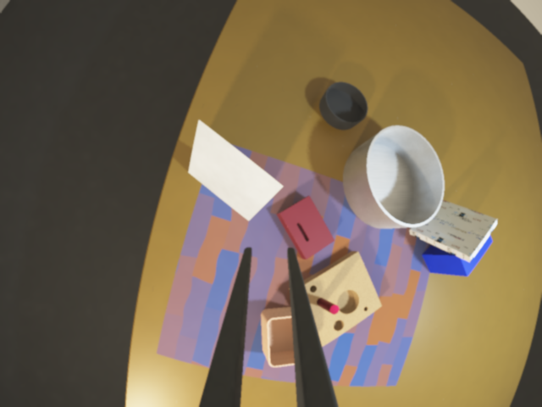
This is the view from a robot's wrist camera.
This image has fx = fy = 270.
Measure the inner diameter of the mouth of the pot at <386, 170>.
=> about 5.3 inches
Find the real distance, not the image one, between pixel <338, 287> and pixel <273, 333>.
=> about 4.3 inches
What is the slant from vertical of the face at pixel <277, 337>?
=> about 90 degrees
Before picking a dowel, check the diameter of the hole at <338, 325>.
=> about 0.6 inches
